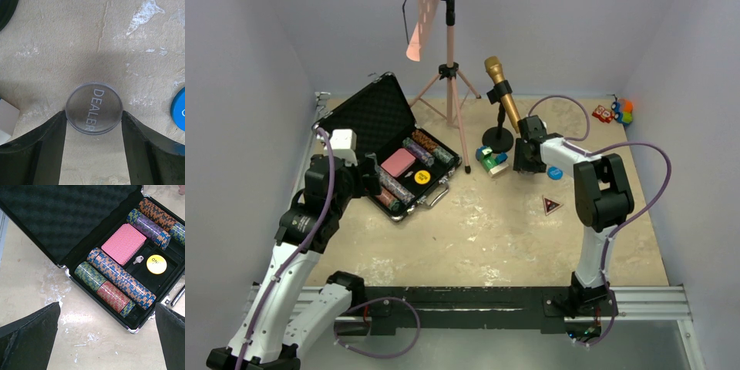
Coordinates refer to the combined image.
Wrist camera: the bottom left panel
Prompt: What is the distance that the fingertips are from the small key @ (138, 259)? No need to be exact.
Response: The gap between the jaw tips and the small key @ (138, 259) is about 0.28 metres.

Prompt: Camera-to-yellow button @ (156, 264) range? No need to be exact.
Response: Seen from the camera, the yellow button @ (156, 264) lies at a depth of 0.41 metres.

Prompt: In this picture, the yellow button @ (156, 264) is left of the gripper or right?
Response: To bring the tool in line with the yellow button @ (156, 264), nudge it right.

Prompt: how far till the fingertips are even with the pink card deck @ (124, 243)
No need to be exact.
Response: Along the gripper's pointing direction, the pink card deck @ (124, 243) lies ahead of the fingertips by 0.25 metres.

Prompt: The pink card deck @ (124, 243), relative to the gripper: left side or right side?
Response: Horizontally, the pink card deck @ (124, 243) is offset from the gripper to the right.

